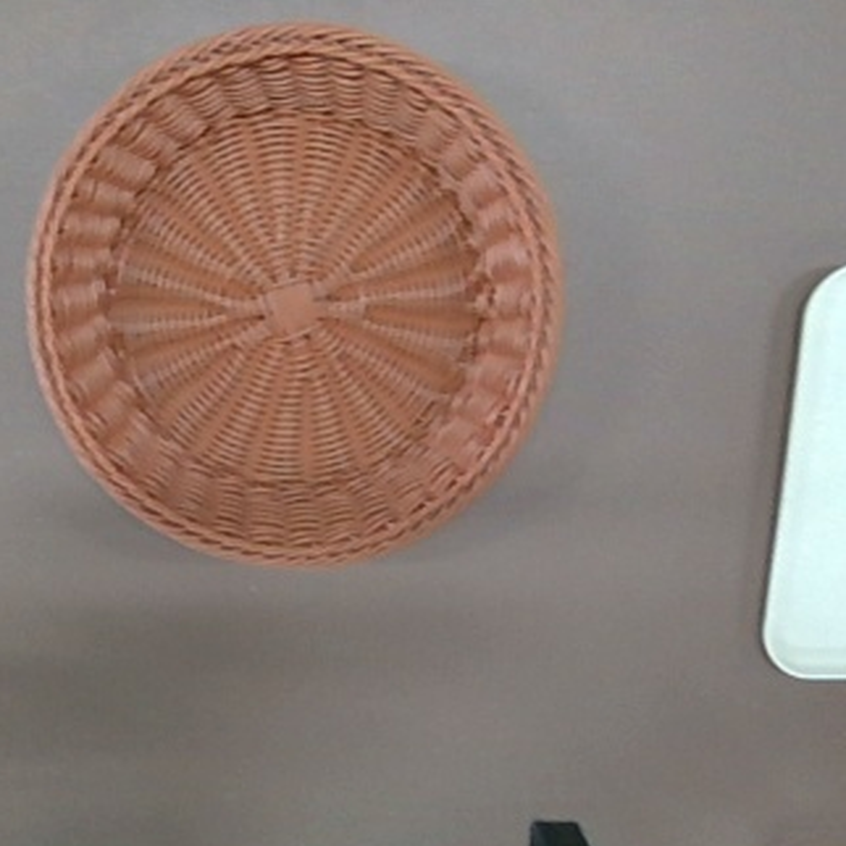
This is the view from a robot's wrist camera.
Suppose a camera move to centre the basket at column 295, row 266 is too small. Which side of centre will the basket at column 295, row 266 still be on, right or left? Left.
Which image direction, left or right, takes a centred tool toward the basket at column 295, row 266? Left.
